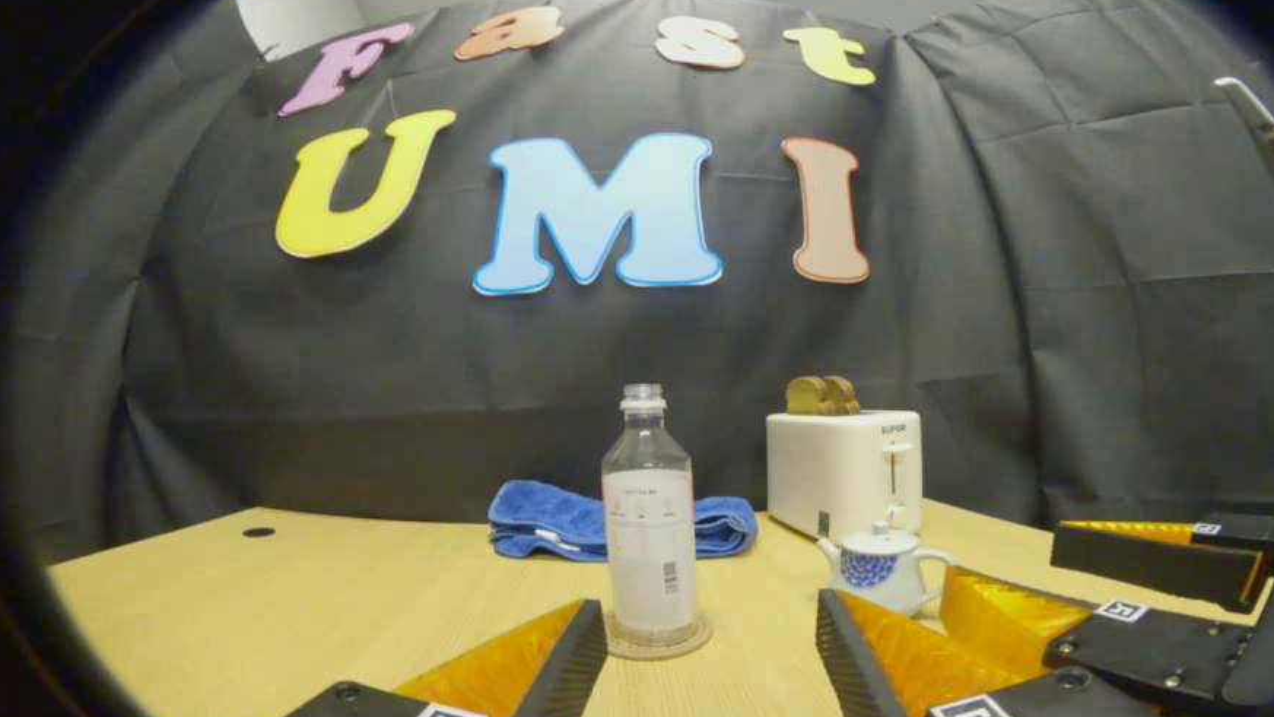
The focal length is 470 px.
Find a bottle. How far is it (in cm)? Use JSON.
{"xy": [647, 484], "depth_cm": 27.7}
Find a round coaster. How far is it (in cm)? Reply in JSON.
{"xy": [620, 649], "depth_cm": 27.8}
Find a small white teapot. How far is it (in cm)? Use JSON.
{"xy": [874, 564], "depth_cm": 29.7}
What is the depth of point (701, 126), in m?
0.672
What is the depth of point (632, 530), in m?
0.277
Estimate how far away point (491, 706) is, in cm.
7.4
